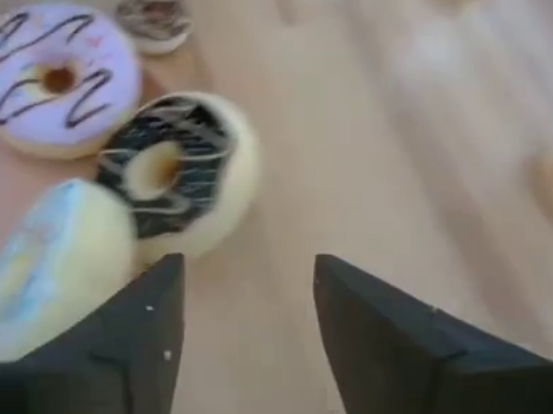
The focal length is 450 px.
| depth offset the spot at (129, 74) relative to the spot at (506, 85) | -6 inches |
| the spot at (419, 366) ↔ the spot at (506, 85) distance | 14 inches |
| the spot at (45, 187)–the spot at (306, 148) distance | 6 inches |
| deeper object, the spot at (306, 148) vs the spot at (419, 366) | The spot at (306, 148) |
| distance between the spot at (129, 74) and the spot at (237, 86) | 4 inches |
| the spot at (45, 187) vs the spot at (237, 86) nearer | The spot at (45, 187) |
